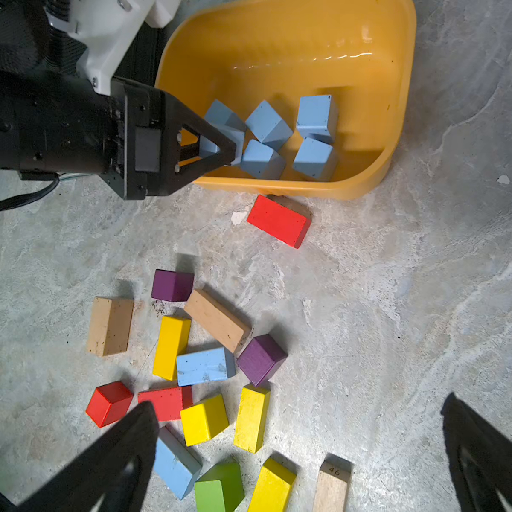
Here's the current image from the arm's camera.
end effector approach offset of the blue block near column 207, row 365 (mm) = 148
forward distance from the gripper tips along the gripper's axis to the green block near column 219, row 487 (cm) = 7.8
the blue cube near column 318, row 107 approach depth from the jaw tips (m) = 0.231
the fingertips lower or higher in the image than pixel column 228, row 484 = higher
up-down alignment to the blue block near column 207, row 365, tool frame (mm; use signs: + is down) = +135
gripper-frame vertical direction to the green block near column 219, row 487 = down
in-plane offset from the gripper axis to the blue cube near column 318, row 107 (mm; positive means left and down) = (-21, -81)
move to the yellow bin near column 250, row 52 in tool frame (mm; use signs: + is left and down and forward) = (+51, -131, +316)
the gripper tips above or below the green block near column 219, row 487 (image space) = above
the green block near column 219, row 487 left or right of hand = left
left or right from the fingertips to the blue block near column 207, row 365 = left
